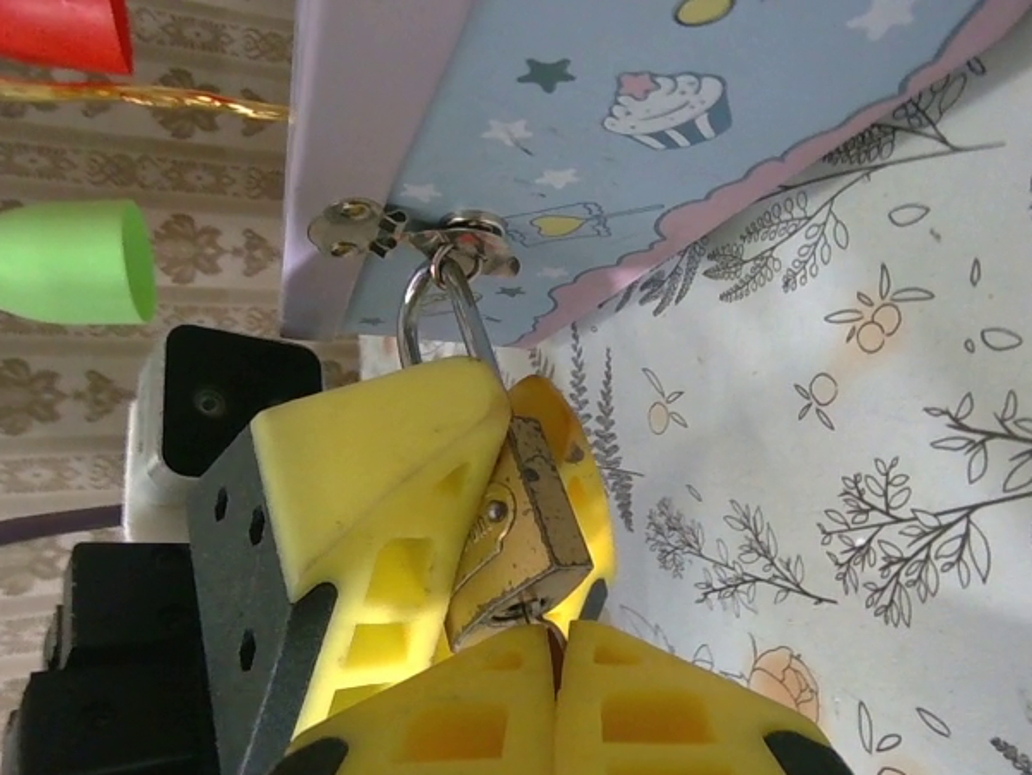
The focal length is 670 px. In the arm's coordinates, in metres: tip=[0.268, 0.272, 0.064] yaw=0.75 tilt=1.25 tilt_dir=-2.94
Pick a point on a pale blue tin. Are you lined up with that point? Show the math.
Pale blue tin: pixel (764, 98)
Spot straight below the gripper: (839, 620)
Offset right in the picture ~ 0.019 m, after correcting for the viewing angle (in raw pixels, the point is left of the landing spot)
Offset up in the picture ~ 0.076 m
Picture right, in the arm's axes = (cos(yaw), sin(yaw)) = (cos(0.75), sin(0.75)) = (0.732, 0.682)
Picture up, in the arm's axes = (-sin(yaw), cos(yaw)) = (-0.682, 0.732)
Move = offset right * picture right + offset up * picture up = 0.019 * (0.732, 0.682) + 0.076 * (-0.682, 0.732) = (-0.038, 0.069) m
New position = tip + move = (0.268, 0.272) + (-0.038, 0.069) = (0.230, 0.341) m
Length of the move = sqrt((-0.038)**2 + 0.069**2) = 0.079 m
Lined up (within 0.02 m)? 0.079 >= 0.02, so no
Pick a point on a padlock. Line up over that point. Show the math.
Padlock: pixel (524, 530)
Spot straight below the gripper: (839, 620)
Offset right in the picture ~ -0.001 m
Offset up in the picture ~ 0.018 m
Picture right, in the arm's axes = (cos(yaw), sin(yaw)) = (cos(0.75), sin(0.75)) = (0.732, 0.682)
Picture up, in the arm's axes = (-sin(yaw), cos(yaw)) = (-0.682, 0.732)
Move = offset right * picture right + offset up * picture up = -0.001 * (0.732, 0.682) + 0.018 * (-0.682, 0.732) = (-0.013, 0.012) m
New position = tip + move = (0.268, 0.272) + (-0.013, 0.012) = (0.255, 0.284) m
Length of the move = sqrt((-0.013)**2 + 0.012**2) = 0.018 m
Lined up to begin with (within 0.02 m)? 0.018 < 0.02, so yes
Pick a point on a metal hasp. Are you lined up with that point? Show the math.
Metal hasp: pixel (459, 224)
Spot straight below the gripper: (839, 620)
Offset right in the picture ~ -0.027 m
Offset up in the picture ~ 0.070 m
Picture right, in the arm's axes = (cos(yaw), sin(yaw)) = (cos(0.75), sin(0.75)) = (0.732, 0.682)
Picture up, in the arm's axes = (-sin(yaw), cos(yaw)) = (-0.682, 0.732)
Move = offset right * picture right + offset up * picture up = -0.027 * (0.732, 0.682) + 0.070 * (-0.682, 0.732) = (-0.068, 0.033) m
New position = tip + move = (0.268, 0.272) + (-0.068, 0.033) = (0.200, 0.305) m
Length of the move = sqrt((-0.068)**2 + 0.033**2) = 0.076 m
Lined up (within 0.02 m)? 0.076 >= 0.02, so no
